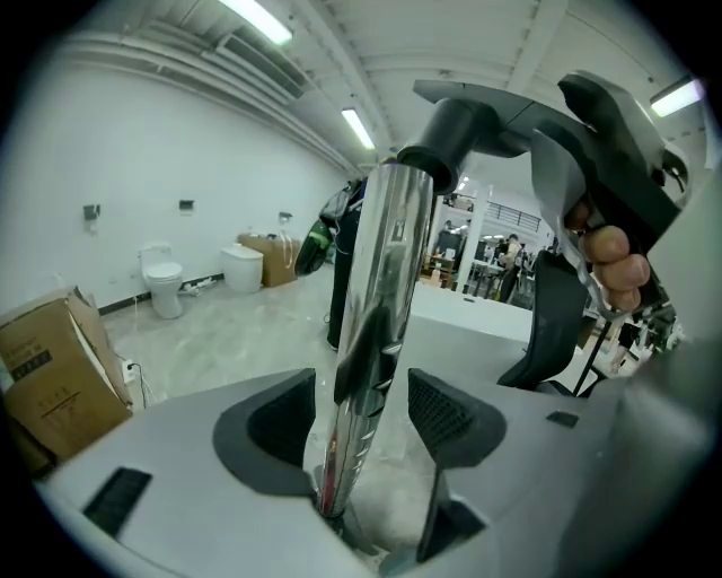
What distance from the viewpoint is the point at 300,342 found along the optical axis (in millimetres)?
1260

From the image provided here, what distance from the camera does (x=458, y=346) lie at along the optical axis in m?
0.795

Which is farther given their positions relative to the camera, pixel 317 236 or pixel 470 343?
pixel 317 236

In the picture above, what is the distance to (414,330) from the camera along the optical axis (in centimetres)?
85.0

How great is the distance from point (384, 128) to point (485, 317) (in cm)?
301.5

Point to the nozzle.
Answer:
(480, 114)

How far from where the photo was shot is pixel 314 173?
3146mm

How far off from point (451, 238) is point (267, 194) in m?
3.871

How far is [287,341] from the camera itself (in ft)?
4.067

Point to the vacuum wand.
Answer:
(378, 306)

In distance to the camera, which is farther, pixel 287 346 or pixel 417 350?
pixel 287 346

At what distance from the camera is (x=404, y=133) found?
244.0cm

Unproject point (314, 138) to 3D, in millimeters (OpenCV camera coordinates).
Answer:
(-850, -2583, 2351)

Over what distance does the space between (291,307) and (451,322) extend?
1.545m

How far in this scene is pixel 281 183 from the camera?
251.6 centimetres

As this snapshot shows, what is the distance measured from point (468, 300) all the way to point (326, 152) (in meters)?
3.730

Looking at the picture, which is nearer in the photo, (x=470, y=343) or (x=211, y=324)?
(x=470, y=343)

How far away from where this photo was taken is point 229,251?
176.3 cm

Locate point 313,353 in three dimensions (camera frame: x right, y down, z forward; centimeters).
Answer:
(-36.7, 49.5, 117.6)
